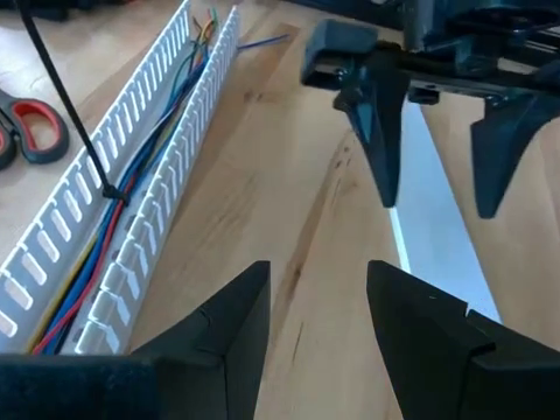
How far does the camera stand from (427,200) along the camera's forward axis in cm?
28.9

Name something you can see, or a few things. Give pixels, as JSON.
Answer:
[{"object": "cables", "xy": [146, 158]}, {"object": "thin black tie", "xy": [112, 191]}]

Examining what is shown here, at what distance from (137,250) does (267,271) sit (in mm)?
122

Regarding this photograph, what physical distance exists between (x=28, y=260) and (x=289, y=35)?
0.362 metres

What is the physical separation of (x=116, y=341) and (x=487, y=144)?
9.63 inches

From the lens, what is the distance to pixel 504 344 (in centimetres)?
6.0

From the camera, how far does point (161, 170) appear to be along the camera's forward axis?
0.219 m

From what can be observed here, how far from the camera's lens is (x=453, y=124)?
14.13 inches

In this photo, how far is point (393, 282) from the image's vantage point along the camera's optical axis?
0.088 meters

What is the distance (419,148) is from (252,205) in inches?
6.36

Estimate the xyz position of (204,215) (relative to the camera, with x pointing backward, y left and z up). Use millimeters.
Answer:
(-256, 51, -4)

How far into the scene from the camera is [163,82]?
0.329m

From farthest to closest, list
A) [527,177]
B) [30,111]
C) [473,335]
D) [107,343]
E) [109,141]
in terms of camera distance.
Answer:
[527,177]
[30,111]
[109,141]
[107,343]
[473,335]

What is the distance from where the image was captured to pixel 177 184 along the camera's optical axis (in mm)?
249

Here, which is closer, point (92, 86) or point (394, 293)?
point (394, 293)

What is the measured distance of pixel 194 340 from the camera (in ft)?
0.200

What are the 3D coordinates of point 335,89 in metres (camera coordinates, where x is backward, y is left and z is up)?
(-0.240, -0.035, 0.077)

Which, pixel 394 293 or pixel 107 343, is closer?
pixel 394 293
